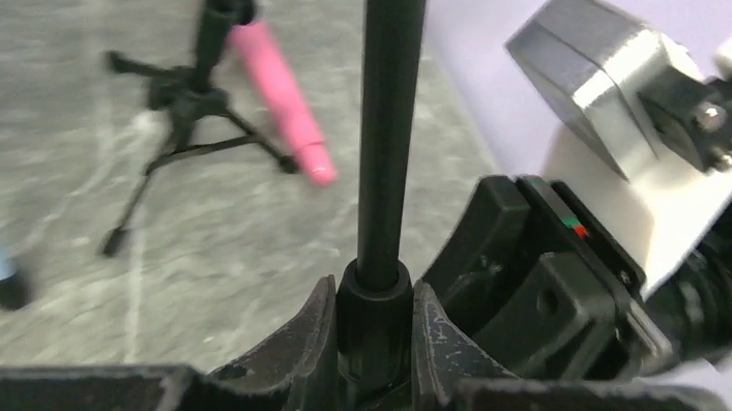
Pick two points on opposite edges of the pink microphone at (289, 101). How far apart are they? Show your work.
True span ≈ 3.2 cm
Edge pixels: (270, 111), (302, 95)
Span in the image = √((302 - 270)² + (111 - 95)²) = 36 px
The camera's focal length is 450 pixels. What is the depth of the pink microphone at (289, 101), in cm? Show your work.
Depth = focal length · true span / span in the image = 450 · 3.2 / 36 = 40.0 cm
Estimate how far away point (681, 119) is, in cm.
10.0
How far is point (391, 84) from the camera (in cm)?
7.9
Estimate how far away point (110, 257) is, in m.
0.307
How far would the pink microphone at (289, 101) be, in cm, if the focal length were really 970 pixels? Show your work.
Depth = focal length · true span / span in the image = 970 · 3.2 / 36 = 86.2 cm
